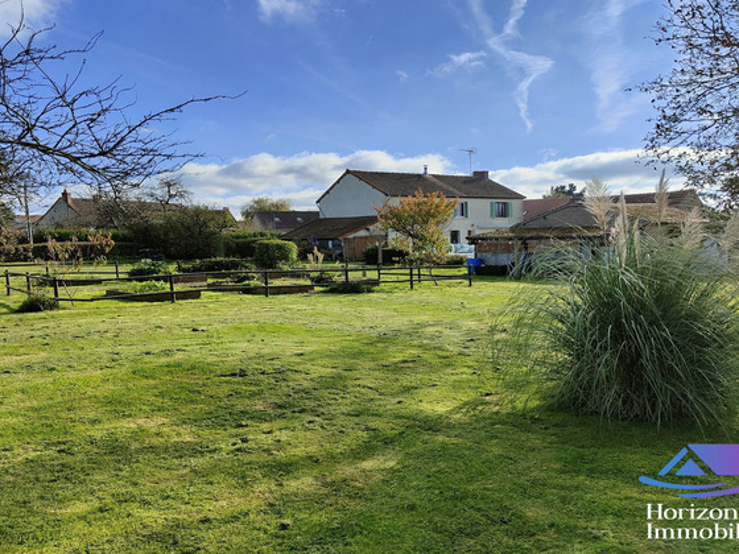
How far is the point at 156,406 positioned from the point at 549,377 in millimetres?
3478

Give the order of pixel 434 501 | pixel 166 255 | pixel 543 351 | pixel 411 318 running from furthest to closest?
pixel 166 255 > pixel 411 318 > pixel 543 351 > pixel 434 501

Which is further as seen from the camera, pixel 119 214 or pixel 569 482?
pixel 119 214

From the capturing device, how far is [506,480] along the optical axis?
301 cm

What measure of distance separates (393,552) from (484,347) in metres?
4.74

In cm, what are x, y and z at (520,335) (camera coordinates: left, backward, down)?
(-130, -424, 50)

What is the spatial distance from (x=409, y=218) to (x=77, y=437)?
71.3ft

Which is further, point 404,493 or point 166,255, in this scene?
point 166,255

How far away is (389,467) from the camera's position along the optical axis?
325 cm

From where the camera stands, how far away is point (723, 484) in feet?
9.44

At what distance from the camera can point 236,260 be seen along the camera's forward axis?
77.7 feet

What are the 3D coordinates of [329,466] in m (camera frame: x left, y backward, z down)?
(0.26, -3.30, 1.24)

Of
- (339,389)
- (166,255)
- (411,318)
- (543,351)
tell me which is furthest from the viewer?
(166,255)

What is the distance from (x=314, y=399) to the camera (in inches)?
185

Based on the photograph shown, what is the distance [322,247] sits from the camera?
4082cm

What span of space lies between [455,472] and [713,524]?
139 cm

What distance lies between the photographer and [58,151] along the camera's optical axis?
4247 millimetres

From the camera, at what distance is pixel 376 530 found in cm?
254

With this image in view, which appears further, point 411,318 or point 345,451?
point 411,318

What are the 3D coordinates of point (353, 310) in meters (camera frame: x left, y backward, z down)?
(0.36, -11.54, 0.77)

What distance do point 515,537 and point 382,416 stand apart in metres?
1.89

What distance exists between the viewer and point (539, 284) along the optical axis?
4394 mm

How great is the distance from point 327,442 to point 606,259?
260cm
